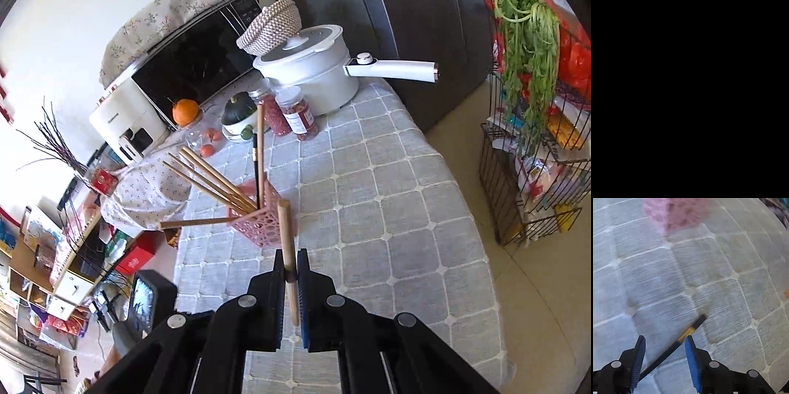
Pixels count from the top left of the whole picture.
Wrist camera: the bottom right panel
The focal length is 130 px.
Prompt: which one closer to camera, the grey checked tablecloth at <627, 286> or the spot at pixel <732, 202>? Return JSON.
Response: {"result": "grey checked tablecloth at <627, 286>"}

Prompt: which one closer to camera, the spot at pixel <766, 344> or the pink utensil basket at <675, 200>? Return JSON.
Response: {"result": "pink utensil basket at <675, 200>"}

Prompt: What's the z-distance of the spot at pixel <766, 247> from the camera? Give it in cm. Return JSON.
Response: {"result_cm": 21.5}

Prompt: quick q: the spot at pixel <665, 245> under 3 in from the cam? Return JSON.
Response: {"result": false}

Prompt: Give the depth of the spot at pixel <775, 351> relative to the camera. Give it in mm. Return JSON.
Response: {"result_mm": 159}

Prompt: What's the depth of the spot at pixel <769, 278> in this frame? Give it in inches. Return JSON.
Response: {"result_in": 7.6}

